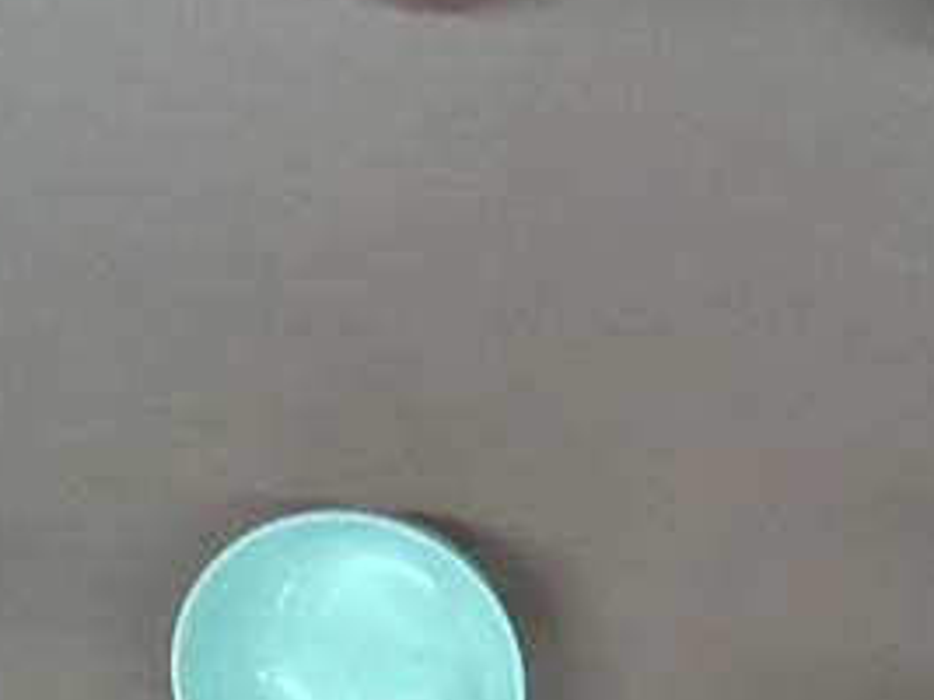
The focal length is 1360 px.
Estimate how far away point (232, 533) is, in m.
0.554
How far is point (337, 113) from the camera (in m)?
0.511
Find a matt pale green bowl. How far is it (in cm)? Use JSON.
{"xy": [348, 666], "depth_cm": 55.8}
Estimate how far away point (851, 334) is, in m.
0.516
